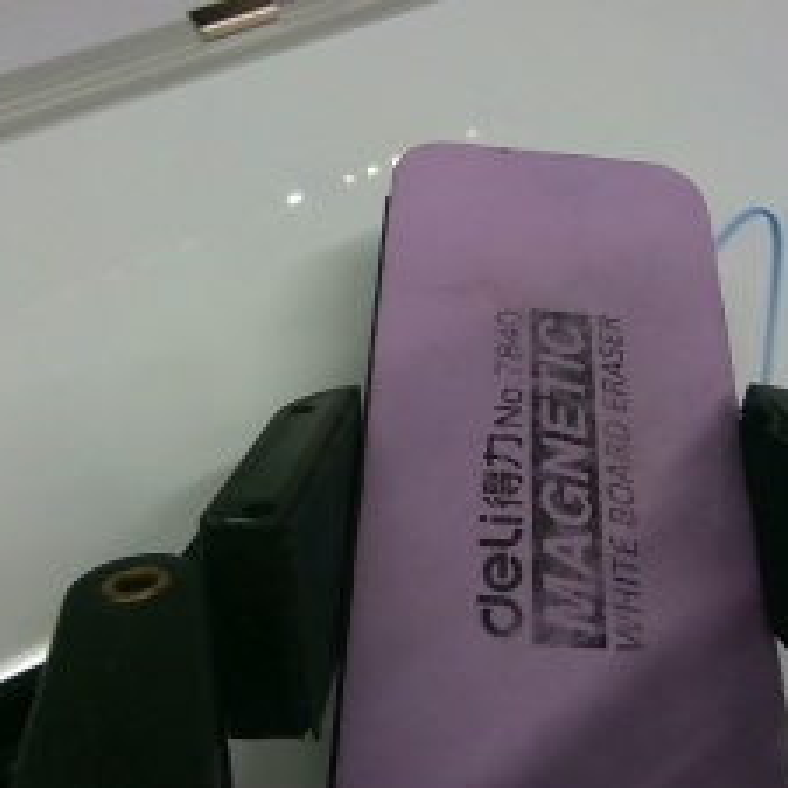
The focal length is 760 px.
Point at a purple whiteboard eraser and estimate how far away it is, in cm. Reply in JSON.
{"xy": [565, 691], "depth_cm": 7.7}
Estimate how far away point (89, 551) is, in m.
0.12
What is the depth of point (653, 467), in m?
0.09
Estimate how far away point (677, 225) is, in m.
0.11
